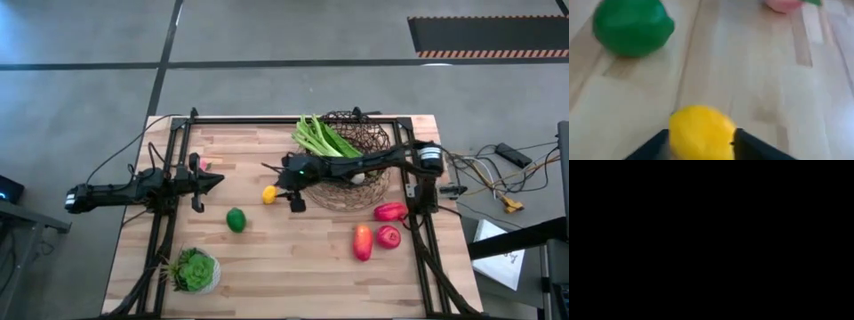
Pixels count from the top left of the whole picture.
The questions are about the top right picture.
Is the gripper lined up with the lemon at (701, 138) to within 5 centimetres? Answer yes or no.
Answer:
yes
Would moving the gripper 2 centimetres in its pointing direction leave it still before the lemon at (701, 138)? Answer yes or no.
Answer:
yes
